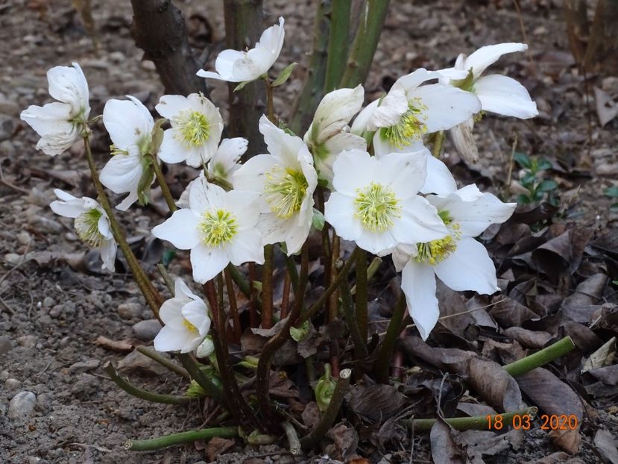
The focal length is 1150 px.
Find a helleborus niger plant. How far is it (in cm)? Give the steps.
Position in the image: (290, 212)
Opposite edges: (77, 234), (514, 204)
Size in the image = sqrt((514 - 77)^2 + (234 - 204)^2) = 438 px
True size: about 25.8 cm
Depth = focal length * true size / size in the image = 1150 * 25.8 / 438 = 67.7 cm
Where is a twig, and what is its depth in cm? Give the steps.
Position in the image: (180, 439)
Opposite edges: (124, 447), (238, 430)
Size in the image = sqrt((238 - 124)^2 + (447 - 430)^2) = 115 px
True size: about 7.2 cm
Depth = focal length * true size / size in the image = 1150 * 7.2 / 115 = 72.0 cm
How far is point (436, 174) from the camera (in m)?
0.655
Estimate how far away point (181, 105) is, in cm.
72.5
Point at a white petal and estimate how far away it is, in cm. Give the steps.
Position in the image: (420, 296)
Opposite edges: (413, 259), (426, 339)
Size in the image = sqrt((426 - 413)^2 + (339 - 259)^2) = 81 px
True size: about 4.6 cm
Depth = focal length * true size / size in the image = 1150 * 4.6 / 81 = 65.3 cm
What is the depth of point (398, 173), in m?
0.621
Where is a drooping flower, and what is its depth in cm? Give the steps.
Position in the image: (451, 253)
Opposite edges: (412, 318), (488, 193)
Size in the image = sqrt((488 - 412)^2 + (318 - 193)^2) = 146 px
True size: about 8.5 cm
Depth = focal length * true size / size in the image = 1150 * 8.5 / 146 = 67.0 cm
